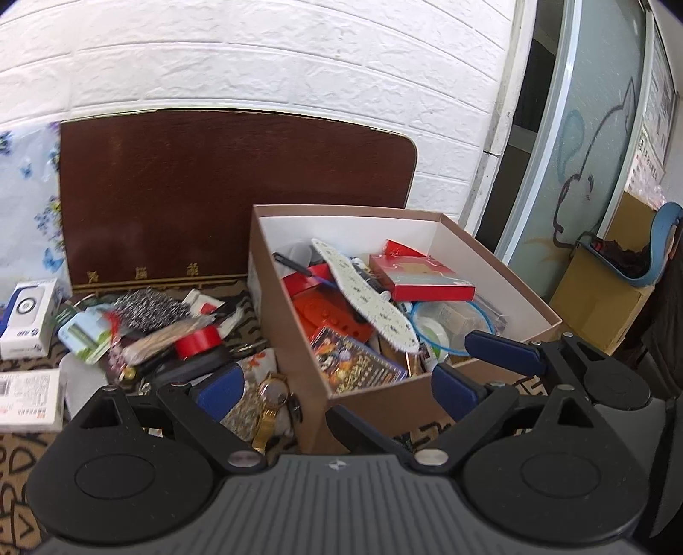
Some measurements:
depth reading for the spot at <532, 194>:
61.6cm
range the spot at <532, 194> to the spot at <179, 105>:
71.8cm
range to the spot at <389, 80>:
38.9cm
